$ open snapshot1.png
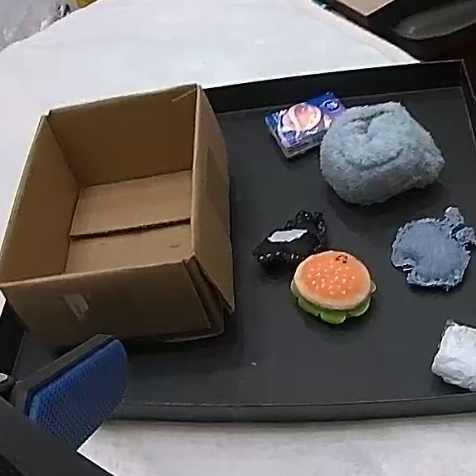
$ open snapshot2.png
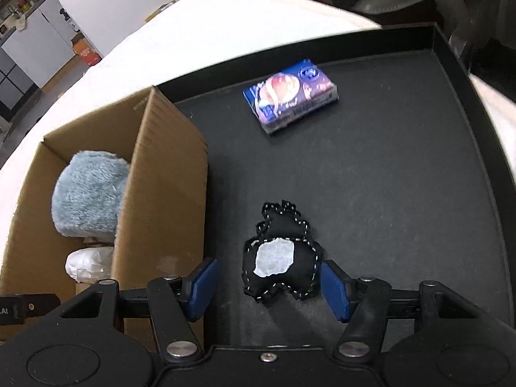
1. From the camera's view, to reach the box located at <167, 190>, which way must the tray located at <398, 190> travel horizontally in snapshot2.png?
left
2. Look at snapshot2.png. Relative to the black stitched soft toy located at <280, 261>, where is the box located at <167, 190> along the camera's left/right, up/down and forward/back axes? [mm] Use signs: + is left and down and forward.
70, -44, -5
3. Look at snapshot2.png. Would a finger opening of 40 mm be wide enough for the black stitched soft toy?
no
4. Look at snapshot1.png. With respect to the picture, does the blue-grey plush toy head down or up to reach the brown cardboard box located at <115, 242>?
down
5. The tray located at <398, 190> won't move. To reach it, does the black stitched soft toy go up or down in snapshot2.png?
up
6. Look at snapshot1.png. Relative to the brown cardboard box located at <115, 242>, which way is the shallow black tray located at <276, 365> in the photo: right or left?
right
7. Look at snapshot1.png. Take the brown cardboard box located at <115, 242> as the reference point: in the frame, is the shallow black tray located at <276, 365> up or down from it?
down
